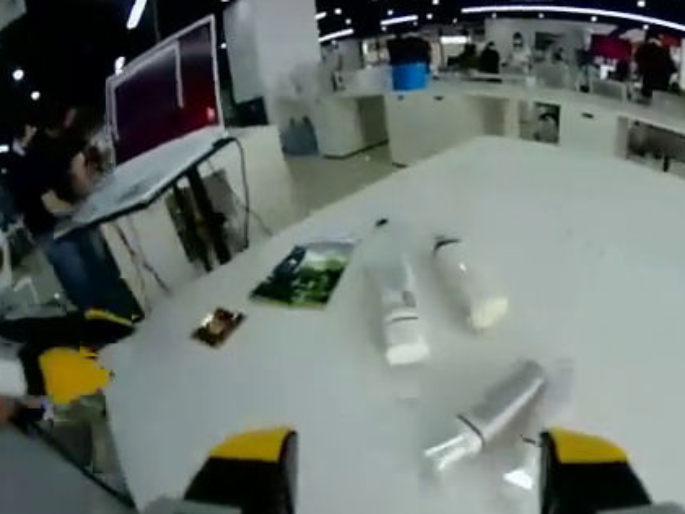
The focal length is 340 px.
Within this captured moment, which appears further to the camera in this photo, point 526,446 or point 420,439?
point 420,439

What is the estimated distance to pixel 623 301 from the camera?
0.292 meters

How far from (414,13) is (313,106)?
3.203 meters

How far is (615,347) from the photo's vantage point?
9.72 inches

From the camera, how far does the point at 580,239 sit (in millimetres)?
412

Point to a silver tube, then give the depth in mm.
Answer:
[487, 412], 212 mm

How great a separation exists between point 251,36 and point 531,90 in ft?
12.009

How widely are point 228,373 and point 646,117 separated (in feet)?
8.329

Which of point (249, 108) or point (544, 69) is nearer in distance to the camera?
point (544, 69)

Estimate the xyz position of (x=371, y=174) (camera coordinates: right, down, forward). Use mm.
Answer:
(262, -784, 3189)

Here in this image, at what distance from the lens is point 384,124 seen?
4.065 meters

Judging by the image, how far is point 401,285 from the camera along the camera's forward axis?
1.252 ft

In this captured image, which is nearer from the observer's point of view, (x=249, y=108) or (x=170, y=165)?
(x=170, y=165)

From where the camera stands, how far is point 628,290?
304 millimetres

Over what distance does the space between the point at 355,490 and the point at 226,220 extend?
7.038 feet

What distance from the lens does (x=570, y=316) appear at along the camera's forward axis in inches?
11.80

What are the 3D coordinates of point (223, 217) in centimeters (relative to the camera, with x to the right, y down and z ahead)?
(-80.3, -27.0, 218.5)

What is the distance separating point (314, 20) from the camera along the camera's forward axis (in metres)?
4.169

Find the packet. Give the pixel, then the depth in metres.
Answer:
(303, 272), 0.477 metres
